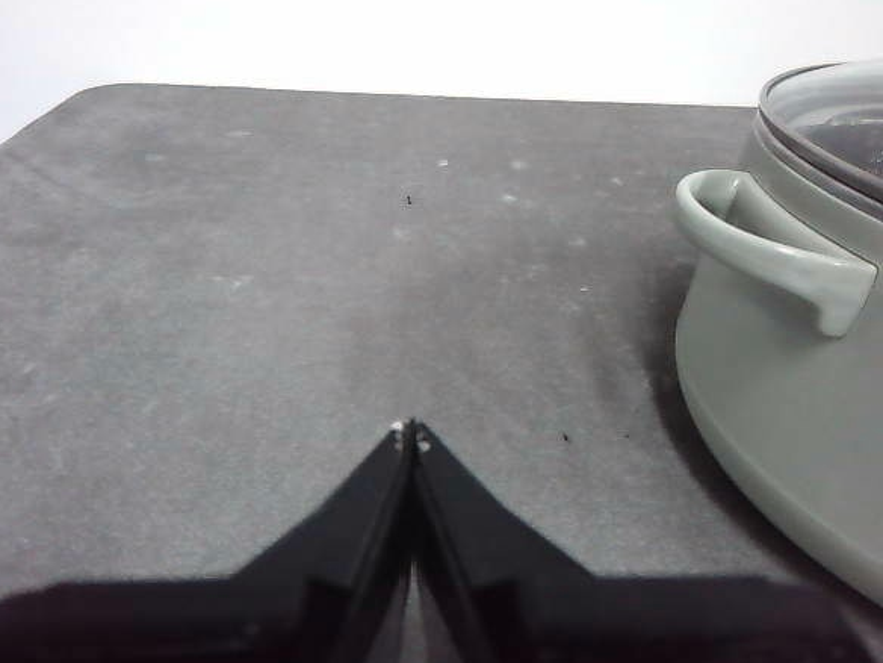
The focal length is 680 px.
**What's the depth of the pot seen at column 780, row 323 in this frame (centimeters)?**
22.7

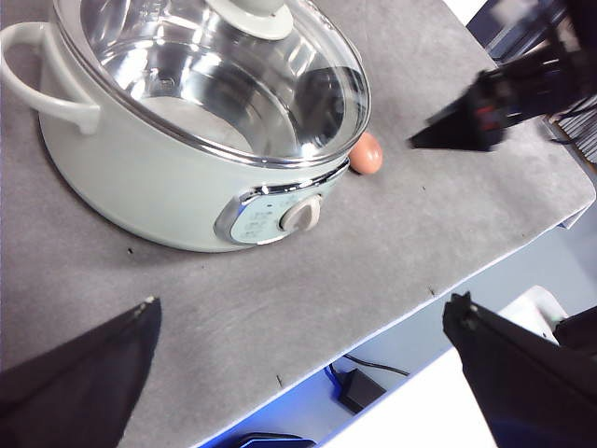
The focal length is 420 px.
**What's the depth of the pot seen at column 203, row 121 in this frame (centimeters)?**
42.8

